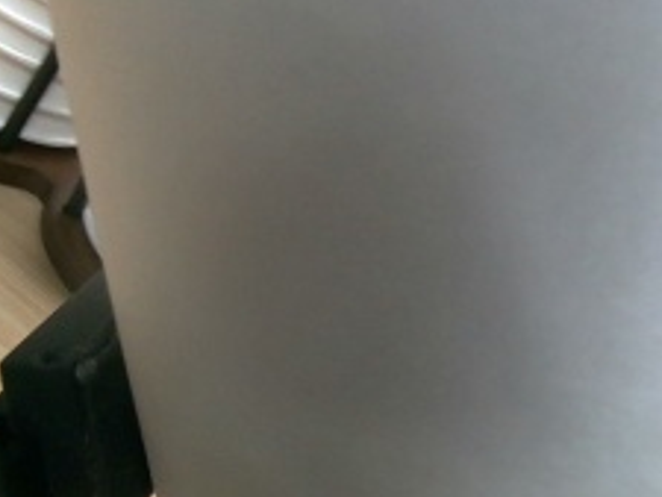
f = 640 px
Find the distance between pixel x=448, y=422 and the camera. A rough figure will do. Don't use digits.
forty-nine millimetres

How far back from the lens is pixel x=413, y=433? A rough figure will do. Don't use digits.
fifty millimetres

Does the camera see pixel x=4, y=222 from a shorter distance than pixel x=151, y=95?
no

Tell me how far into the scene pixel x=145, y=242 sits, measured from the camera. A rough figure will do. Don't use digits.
fifty-four millimetres

